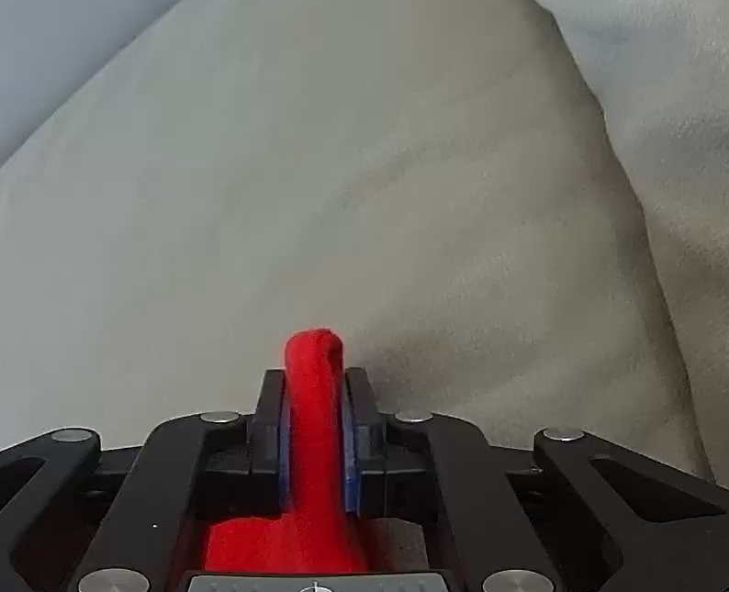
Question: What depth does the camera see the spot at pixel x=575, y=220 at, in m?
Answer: approximately 0.152 m

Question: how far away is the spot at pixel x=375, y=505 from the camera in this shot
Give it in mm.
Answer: approximately 96 mm

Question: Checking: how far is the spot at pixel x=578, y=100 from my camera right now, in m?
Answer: approximately 0.166 m

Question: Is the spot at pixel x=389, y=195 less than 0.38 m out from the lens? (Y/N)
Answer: Y

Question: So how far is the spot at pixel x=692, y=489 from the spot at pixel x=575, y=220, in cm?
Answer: approximately 8.7 cm

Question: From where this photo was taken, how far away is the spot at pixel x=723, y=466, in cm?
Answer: approximately 11.2 cm

